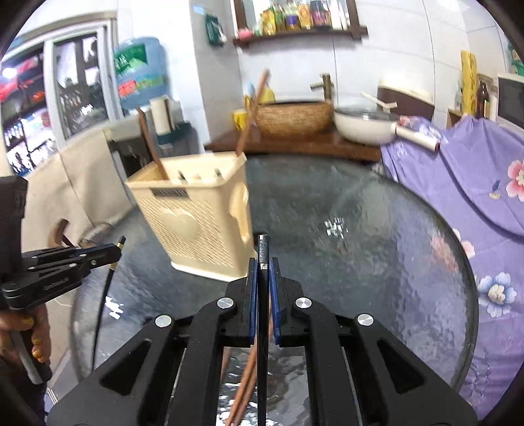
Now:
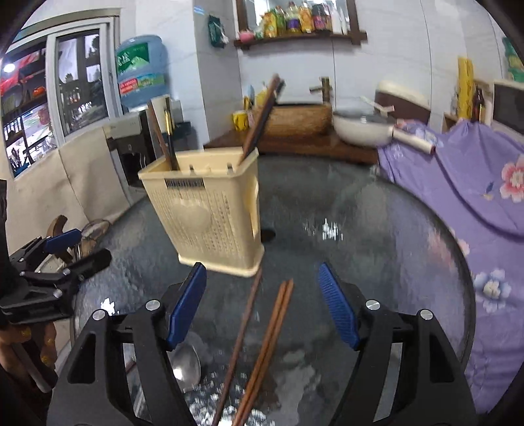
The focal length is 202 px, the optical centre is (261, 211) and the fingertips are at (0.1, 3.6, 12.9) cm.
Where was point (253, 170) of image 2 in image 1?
[240, 177]
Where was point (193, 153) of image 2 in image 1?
[184, 159]
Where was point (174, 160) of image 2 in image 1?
[162, 168]
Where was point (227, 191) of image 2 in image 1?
[211, 200]
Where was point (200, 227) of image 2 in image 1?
[189, 235]
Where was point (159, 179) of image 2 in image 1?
[145, 188]
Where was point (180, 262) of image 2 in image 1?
[174, 268]
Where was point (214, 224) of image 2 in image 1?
[202, 232]
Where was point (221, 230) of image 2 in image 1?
[209, 237]
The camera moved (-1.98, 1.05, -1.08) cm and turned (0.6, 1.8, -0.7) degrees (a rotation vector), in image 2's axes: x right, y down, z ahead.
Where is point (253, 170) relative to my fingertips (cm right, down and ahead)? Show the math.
Match in image 1: (240, 177)
Lens distortion: small
With the camera's turn undone = (240, 177) rotated by (-0.6, -1.8, 0.7) degrees = (234, 179)
Disparity in x = 234 − 253 = -19 px
Pixels from centre = 234 − 261 = -27 px
Depth = (focal length × move right − pixels from centre × move ahead) ÷ disparity = (202 × (-1.98) − (-27) × (-1.08)) ÷ (-19) = (-399.96 − 29.16) ÷ (-19) = -429.12 ÷ (-19) = 22.6 cm
Right of the camera = (x − centre x) × depth ÷ focal length = (253 − 261) × 22.6 ÷ 202 = -0.9 cm
Down from the camera = (y − centre y) × depth ÷ focal length = (170 − 211) × 22.6 ÷ 202 = -4.6 cm
Offset = (right, down, depth) − fingertips = (-0.9, -4.6, 22.6) − (0.1, 3.6, 12.9) = (-1.0, -8.2, 9.7) cm
If I closed now, would that point be between the fingertips? no
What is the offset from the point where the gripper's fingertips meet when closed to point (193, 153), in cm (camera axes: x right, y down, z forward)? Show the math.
Match in image 1: (184, 159)
Lens distortion: too large to triangulate
Estimated depth ≈ 26.6 cm
Right of the camera ≈ -9.6 cm
Down from the camera ≈ -8.3 cm
Offset = (right, down, depth) − fingertips = (-9.6, -8.3, 26.6) − (0.1, 3.6, 12.9) = (-9.7, -11.9, 13.7) cm
If I closed now, would that point be between the fingertips? no
